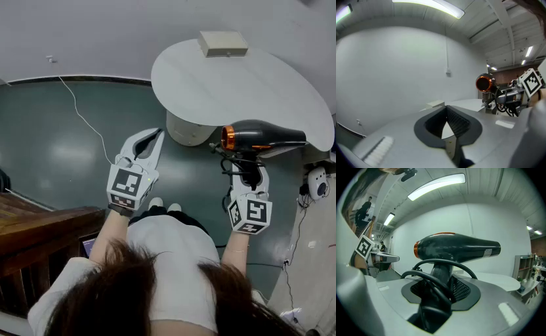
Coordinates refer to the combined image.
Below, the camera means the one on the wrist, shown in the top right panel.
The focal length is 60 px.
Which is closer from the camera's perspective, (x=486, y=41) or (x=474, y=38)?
(x=474, y=38)

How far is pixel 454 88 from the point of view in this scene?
1.005 meters

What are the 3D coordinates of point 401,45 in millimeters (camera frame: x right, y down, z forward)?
(-624, -587, 663)

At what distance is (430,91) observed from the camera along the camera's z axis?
830mm

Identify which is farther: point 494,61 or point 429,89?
point 494,61

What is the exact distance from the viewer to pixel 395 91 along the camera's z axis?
0.642 m

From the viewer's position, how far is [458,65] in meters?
1.071

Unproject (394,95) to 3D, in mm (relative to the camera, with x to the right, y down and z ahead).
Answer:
(-619, 161, 629)

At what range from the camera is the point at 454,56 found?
3.417 ft

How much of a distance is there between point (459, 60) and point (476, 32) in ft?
3.947

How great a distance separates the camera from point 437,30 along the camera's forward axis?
2.978 ft

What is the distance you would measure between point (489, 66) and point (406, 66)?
4.422 m

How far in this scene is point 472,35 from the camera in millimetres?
1219

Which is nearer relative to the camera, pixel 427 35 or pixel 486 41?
pixel 427 35

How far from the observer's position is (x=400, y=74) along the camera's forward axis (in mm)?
673

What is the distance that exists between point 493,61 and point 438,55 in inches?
143.70

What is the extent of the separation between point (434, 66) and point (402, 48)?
59.4 cm
